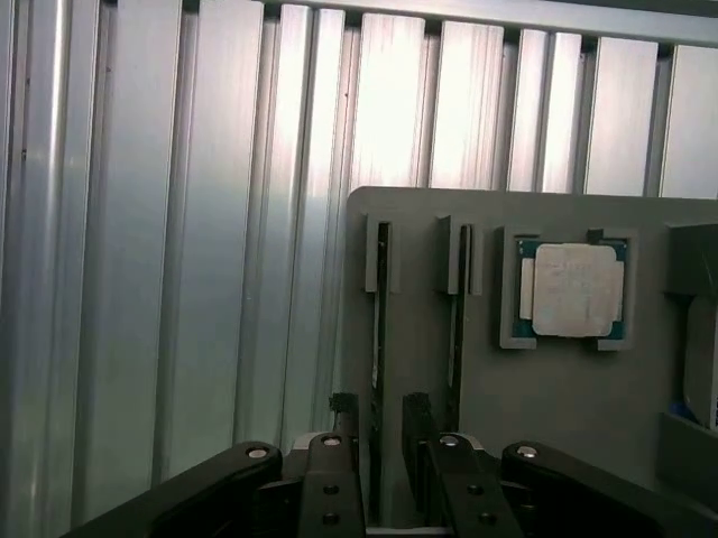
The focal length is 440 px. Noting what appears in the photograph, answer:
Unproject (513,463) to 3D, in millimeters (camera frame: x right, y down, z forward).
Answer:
(35, 43, 99)

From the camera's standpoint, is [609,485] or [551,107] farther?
[551,107]

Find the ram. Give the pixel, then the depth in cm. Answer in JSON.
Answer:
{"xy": [380, 304], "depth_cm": 20.5}

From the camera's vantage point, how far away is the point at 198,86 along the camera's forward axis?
0.22 metres

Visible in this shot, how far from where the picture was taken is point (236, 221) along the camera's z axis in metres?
0.22

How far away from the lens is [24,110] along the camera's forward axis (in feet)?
0.71

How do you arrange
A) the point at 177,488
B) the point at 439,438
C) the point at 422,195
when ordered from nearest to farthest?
the point at 177,488 < the point at 439,438 < the point at 422,195

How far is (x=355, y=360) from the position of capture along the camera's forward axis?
0.22 metres

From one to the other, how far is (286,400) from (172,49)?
0.603 ft

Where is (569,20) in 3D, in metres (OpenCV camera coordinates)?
(0.107, -0.129, 0.222)

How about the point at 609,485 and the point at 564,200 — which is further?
the point at 564,200

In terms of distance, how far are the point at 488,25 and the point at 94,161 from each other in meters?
0.21

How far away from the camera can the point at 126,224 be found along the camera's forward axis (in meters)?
0.22

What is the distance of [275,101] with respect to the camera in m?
0.22

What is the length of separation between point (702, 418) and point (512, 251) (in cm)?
11.7

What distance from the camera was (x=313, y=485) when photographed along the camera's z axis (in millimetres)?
86

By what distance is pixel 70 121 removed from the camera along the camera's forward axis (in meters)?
0.22

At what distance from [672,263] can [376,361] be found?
0.15m
